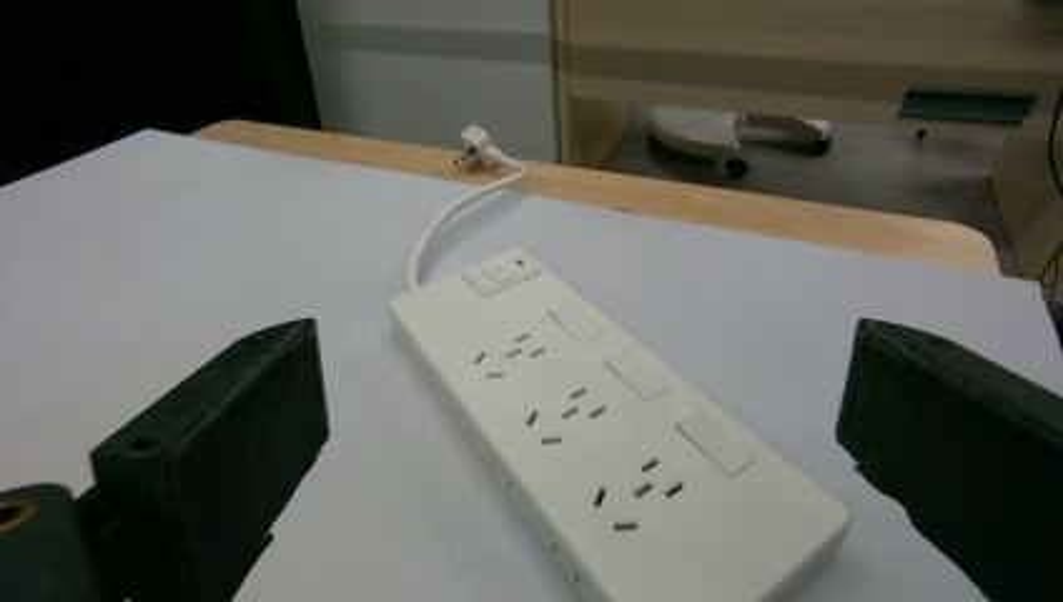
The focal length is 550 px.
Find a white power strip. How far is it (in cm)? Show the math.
Position in the image: (602, 435)
Endpoints: (532, 528), (663, 364)
Size in the image = sqrt((663 - 532)^2 + (528 - 364)^2) = 210 px
True size ≈ 8.8 cm
Depth = focal length * true size / size in the image = 550 * 8.8 / 210 = 23.0 cm
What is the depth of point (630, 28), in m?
1.333
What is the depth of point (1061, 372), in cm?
25.2
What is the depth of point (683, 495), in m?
0.189
